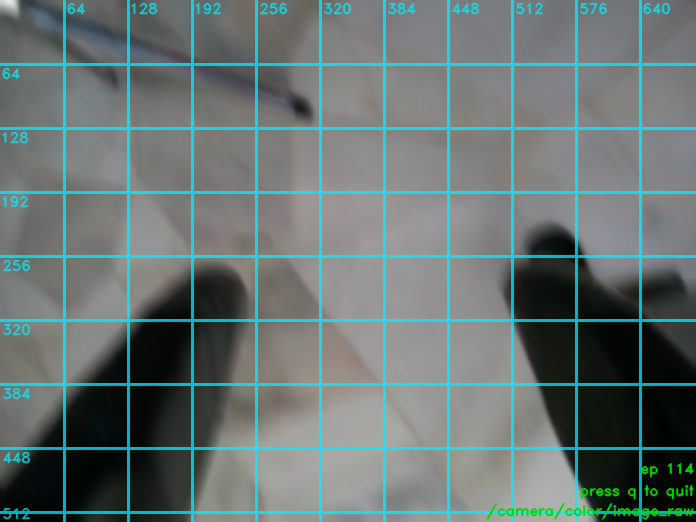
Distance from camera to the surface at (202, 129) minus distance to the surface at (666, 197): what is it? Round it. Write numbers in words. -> eighteen centimetres
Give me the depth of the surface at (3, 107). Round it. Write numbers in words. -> eighty-nine centimetres
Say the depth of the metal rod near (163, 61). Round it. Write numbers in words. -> fifty-four centimetres
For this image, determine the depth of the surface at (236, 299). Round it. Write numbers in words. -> ten centimetres
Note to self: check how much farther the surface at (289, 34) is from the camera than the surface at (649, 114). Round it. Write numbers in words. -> twelve centimetres
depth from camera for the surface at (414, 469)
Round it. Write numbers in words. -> sixty-seven centimetres
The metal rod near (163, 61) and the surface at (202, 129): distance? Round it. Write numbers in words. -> nineteen centimetres
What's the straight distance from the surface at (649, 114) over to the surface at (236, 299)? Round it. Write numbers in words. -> sixty-four centimetres
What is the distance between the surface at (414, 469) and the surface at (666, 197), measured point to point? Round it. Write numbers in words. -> fifty-one centimetres
